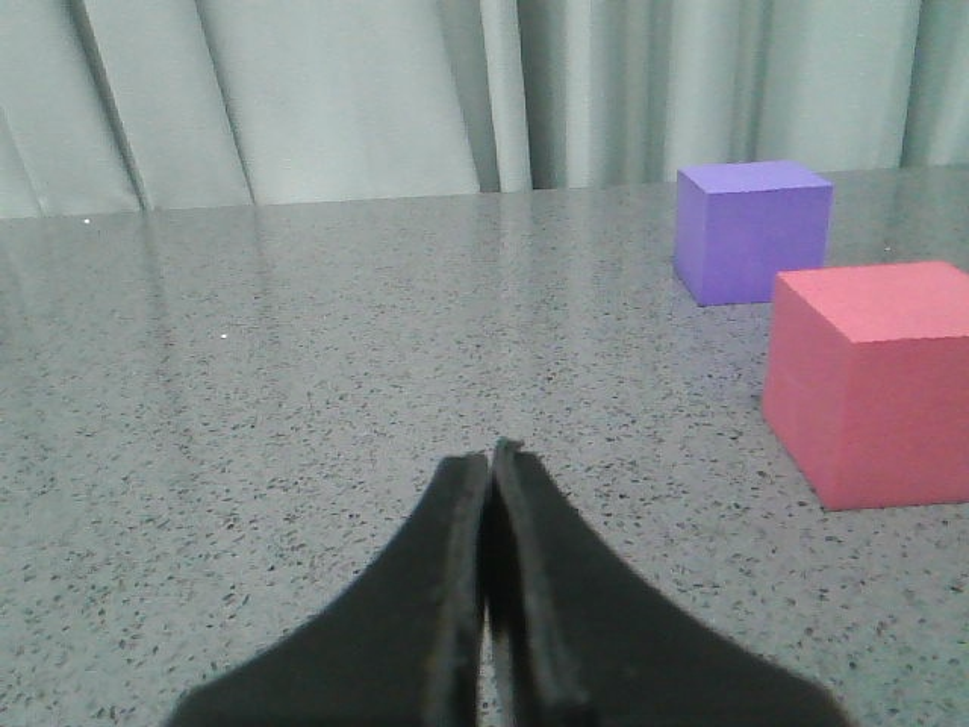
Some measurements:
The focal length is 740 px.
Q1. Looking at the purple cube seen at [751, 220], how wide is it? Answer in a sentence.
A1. A gripper closing on the purple cube seen at [751, 220] needs an opening of about 7.7 cm.

